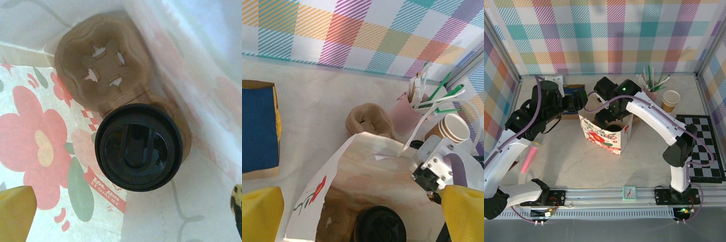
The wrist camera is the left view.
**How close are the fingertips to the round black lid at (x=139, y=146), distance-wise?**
93 millimetres

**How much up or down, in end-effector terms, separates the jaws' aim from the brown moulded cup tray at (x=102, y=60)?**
25 millimetres up

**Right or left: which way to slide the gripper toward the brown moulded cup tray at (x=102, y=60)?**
left

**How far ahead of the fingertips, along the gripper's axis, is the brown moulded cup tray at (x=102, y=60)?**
225 millimetres

